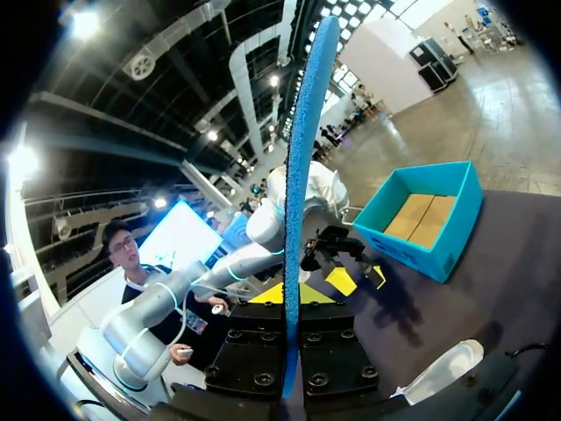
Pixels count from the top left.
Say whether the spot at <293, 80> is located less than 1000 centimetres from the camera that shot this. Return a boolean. True
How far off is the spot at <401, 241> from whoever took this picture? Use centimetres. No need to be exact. The spot at <401, 241> sits about 38 centimetres away.
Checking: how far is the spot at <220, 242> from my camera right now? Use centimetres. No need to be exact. 179 centimetres or so.
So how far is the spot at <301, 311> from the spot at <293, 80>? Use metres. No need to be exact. Looks like 8.87 metres.
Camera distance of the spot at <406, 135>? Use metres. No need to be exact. Around 3.10 metres.
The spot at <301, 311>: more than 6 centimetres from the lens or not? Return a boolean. True
